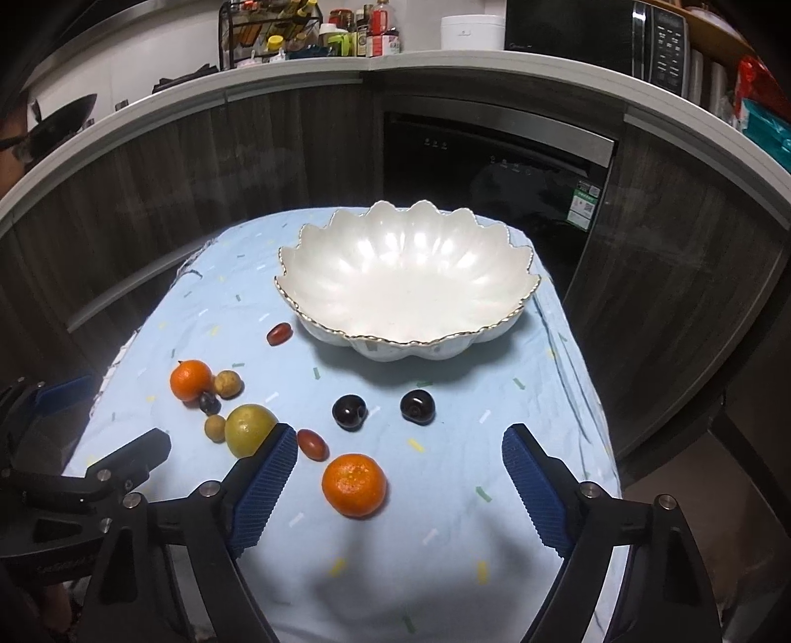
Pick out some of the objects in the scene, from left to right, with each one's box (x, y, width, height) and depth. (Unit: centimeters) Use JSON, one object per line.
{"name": "dark blueberry", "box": [199, 391, 22, 25], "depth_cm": 23.3}
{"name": "yellow-green round fruit", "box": [225, 404, 52, 54], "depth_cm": 19.3}
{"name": "white scalloped bowl", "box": [275, 201, 265, 161], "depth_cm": 37.2}
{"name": "dark blueberry", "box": [332, 394, 35, 37], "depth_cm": 22.9}
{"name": "black oven", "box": [384, 97, 231, 201], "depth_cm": 43.1}
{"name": "dark blueberry", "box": [400, 389, 36, 36], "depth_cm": 23.4}

